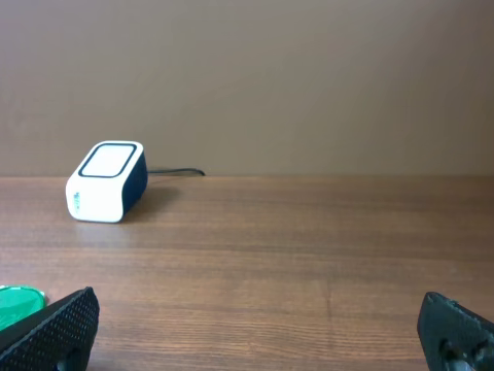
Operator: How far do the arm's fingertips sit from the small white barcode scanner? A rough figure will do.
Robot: Something like 0.44 m.
